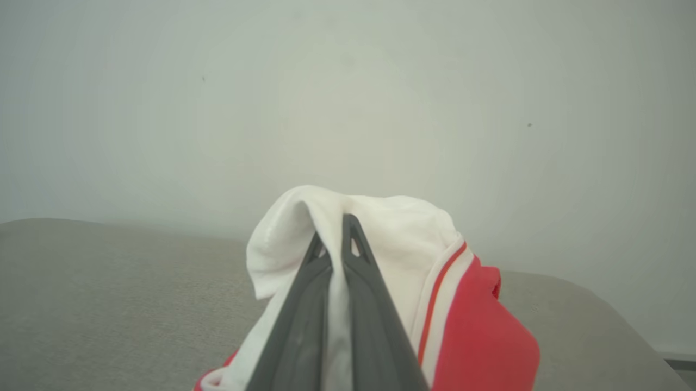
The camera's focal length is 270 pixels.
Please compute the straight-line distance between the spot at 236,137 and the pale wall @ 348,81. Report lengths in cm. 24.0 centimetres
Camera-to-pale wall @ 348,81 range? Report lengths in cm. 44.4 centimetres
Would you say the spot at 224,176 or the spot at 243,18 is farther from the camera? the spot at 224,176
